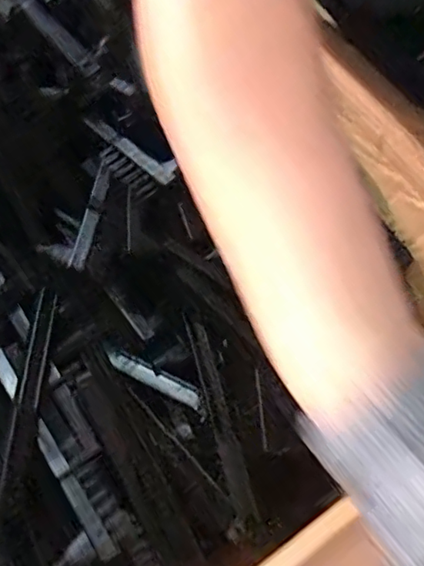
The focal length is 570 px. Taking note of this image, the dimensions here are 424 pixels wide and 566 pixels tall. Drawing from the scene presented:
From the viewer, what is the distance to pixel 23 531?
408mm

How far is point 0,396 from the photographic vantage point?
0.447 meters

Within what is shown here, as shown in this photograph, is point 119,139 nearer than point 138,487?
No

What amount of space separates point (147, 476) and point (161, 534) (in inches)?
1.53

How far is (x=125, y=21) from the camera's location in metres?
0.481

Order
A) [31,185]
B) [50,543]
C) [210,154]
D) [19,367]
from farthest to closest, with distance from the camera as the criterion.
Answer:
[31,185] → [19,367] → [50,543] → [210,154]

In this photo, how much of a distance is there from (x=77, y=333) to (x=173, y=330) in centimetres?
8.6

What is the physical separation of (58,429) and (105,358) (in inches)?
2.71

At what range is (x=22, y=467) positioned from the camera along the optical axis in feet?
1.384

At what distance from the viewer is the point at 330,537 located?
11.17 inches

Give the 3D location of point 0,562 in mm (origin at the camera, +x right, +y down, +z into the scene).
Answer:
(-143, 185, 397)

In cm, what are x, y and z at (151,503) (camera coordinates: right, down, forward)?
(-4.5, 15.6, 43.3)

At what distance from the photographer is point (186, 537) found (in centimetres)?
42.9

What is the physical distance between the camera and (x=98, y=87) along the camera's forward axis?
1.631 feet

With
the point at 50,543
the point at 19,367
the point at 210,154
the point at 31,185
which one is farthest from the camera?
the point at 31,185

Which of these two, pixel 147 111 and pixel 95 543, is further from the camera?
pixel 147 111

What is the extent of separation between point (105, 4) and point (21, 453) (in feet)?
1.246

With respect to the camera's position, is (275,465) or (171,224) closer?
(275,465)

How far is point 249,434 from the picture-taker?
428 millimetres

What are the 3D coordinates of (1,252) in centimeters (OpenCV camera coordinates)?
(-19.1, -2.7, 50.0)

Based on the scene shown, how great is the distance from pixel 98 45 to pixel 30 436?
33.3 centimetres

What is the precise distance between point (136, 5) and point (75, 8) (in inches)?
11.11

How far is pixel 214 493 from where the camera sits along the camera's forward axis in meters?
0.435
